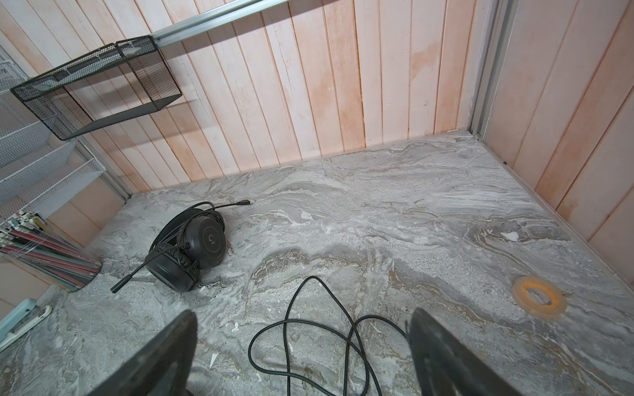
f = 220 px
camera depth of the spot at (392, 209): 47.1 centimeters
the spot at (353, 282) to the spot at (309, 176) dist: 31.2 centimeters
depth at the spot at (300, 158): 72.1 centimeters
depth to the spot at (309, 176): 61.5 centimeters
